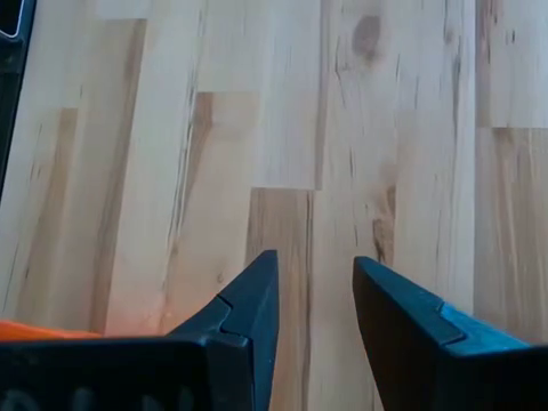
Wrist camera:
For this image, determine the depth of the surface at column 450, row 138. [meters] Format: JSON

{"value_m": 0.215}

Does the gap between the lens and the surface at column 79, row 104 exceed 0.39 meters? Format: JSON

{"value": false}

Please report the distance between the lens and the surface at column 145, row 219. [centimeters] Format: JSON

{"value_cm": 24.6}

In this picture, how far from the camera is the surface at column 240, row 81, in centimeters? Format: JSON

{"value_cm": 24.7}

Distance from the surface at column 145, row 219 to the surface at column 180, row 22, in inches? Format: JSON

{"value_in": 5.6}

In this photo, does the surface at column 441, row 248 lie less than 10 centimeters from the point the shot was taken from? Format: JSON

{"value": false}

